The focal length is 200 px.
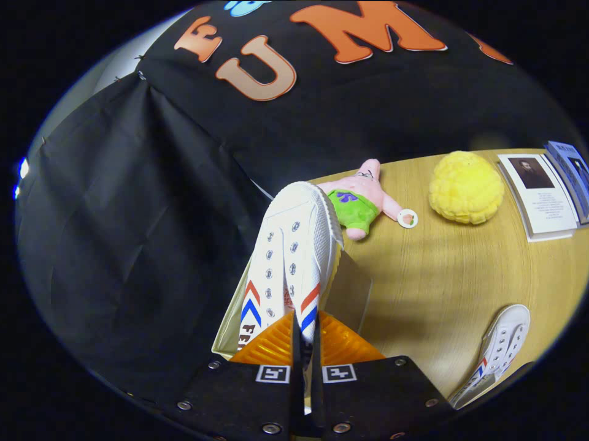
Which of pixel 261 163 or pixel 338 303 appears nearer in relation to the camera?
pixel 338 303

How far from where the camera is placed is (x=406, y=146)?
570 mm

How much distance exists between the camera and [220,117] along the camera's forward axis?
2.421 ft

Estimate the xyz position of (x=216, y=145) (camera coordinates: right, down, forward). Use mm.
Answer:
(-372, -411, 849)

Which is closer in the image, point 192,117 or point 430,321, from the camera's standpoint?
point 430,321

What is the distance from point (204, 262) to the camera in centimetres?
80.5

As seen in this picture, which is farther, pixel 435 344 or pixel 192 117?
pixel 192 117

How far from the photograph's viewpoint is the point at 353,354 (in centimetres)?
7.4

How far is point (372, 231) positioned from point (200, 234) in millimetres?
696

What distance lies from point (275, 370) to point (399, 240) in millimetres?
406

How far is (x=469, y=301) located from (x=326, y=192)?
1.328ft

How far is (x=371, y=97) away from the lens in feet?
1.539

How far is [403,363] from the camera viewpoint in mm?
53

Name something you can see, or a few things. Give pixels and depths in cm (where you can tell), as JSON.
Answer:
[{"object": "pink plush star", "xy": [364, 191], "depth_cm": 41.9}, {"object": "white shoe", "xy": [292, 257]}, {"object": "wooden worktop", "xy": [448, 275], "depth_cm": 26.6}, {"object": "open storage box", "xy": [353, 288], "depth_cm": 28.5}, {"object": "yellow plush ball", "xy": [465, 187], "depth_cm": 25.0}]

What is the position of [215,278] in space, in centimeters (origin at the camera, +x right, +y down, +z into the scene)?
(-36.3, 29.5, 82.7)

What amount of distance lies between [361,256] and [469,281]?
9.65 inches

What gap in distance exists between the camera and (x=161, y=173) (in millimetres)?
699

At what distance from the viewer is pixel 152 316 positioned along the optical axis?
590 millimetres
